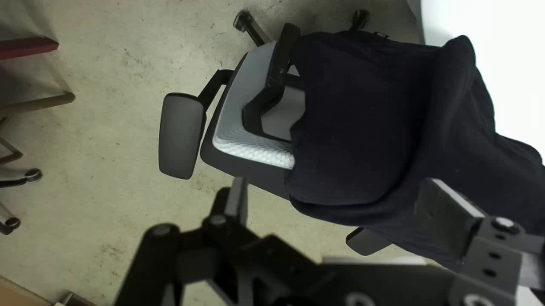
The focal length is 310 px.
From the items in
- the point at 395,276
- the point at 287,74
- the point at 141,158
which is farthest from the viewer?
the point at 141,158

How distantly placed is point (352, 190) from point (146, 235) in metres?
0.165

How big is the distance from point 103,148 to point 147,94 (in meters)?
0.418

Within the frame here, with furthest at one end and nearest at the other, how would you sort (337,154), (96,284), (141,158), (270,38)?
(96,284), (141,158), (270,38), (337,154)

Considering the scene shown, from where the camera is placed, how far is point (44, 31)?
4.312ft

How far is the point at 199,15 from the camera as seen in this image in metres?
1.220

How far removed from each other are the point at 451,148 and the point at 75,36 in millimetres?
1532

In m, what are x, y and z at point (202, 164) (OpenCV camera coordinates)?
(-0.362, 0.054, 1.583)

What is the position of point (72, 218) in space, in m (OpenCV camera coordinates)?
(-1.211, 0.390, 1.882)

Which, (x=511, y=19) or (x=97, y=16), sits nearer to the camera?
(x=511, y=19)

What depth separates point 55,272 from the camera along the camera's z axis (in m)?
2.172

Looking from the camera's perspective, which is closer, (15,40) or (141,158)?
(15,40)

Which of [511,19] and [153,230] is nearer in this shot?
[153,230]

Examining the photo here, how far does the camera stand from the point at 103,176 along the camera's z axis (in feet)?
5.535

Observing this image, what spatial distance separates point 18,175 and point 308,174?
6.885ft

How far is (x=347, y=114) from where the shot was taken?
24.8 centimetres

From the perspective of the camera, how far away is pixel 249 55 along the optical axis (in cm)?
77.5

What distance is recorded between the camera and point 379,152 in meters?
0.231

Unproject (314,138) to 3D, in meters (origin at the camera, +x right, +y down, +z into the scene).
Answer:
(0.031, -0.011, 0.234)

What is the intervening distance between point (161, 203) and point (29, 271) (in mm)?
1310

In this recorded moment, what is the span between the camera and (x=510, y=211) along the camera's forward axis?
0.219m

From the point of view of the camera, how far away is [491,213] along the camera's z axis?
0.219 m

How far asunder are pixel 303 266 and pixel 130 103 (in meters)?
1.541
